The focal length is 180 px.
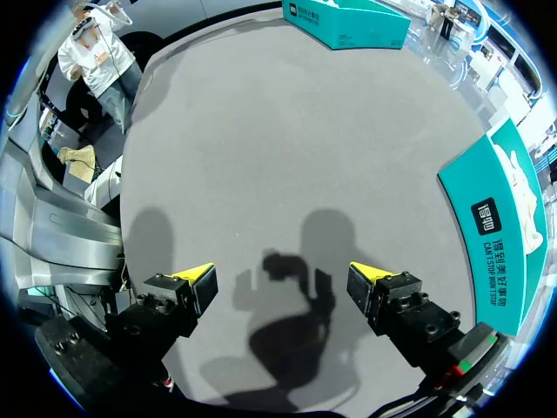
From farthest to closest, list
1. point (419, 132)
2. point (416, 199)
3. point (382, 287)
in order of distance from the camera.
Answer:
point (419, 132) → point (416, 199) → point (382, 287)

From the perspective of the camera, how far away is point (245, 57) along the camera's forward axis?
381 mm

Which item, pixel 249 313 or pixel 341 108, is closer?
pixel 249 313

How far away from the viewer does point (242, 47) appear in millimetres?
406

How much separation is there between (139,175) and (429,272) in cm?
56.5

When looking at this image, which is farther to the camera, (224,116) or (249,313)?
(224,116)

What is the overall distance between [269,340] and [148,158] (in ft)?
1.334

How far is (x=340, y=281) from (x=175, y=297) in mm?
210

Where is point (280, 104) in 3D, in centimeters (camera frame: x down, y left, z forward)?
(-18.0, 0.4, 31.2)

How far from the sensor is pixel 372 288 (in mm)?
79

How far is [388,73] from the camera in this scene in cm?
32.8

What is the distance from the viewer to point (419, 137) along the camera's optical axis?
27.0 cm

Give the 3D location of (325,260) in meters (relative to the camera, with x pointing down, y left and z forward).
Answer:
(0.079, -0.057, 0.230)

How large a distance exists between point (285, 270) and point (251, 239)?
0.064m

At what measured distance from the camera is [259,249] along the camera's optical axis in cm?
24.3

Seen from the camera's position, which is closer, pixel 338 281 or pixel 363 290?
pixel 363 290

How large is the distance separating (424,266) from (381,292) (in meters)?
0.226

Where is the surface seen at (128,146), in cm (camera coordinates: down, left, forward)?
(-13.8, 39.4, 33.4)

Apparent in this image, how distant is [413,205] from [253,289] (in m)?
0.269

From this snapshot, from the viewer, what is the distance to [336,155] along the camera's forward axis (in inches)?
10.71

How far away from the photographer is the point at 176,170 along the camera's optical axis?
0.293 metres

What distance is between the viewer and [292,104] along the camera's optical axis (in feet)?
1.017

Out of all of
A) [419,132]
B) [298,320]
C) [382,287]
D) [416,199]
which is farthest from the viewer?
[419,132]
